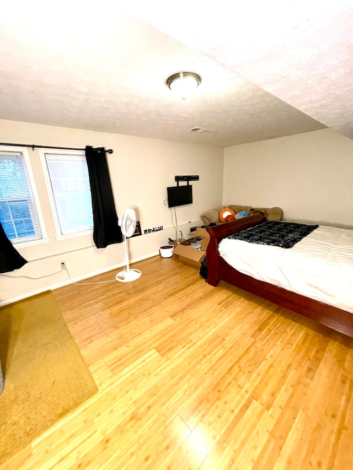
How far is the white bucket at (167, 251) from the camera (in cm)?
385.4
